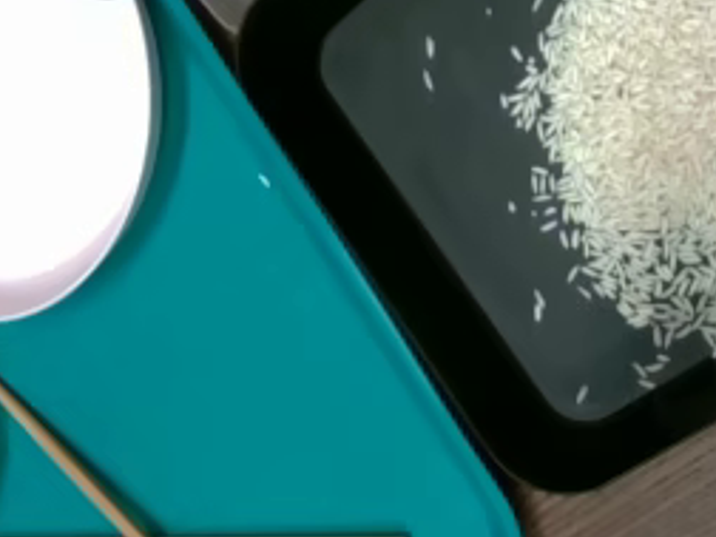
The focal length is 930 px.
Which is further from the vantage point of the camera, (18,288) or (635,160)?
(18,288)

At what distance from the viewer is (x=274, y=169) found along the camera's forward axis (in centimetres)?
34.3

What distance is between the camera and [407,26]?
31.5 centimetres

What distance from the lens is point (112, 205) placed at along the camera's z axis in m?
0.370

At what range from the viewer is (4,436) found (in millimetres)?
419

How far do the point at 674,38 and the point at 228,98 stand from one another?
0.518 ft

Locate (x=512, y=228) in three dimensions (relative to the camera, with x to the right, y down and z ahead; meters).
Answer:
(0.053, -0.013, 0.311)

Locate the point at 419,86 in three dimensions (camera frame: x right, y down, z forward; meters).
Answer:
(0.021, -0.062, 0.317)

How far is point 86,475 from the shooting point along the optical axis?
0.394 meters

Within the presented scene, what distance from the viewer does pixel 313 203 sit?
0.322 m

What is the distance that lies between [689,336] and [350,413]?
0.125 m

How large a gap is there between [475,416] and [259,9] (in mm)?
149

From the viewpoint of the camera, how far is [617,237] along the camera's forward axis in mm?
297

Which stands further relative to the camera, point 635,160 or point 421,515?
point 421,515

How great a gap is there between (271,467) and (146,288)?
0.088m

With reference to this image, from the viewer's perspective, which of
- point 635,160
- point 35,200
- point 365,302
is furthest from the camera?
point 35,200

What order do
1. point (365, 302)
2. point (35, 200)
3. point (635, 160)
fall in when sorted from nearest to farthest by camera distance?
point (635, 160), point (365, 302), point (35, 200)

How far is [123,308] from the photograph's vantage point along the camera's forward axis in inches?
15.01

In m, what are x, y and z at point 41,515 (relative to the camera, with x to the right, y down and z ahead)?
(-0.142, 0.111, 0.417)

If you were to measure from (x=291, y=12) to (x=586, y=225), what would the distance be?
0.121 metres

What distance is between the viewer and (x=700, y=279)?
28.8 centimetres

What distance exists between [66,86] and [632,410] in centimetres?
25.0
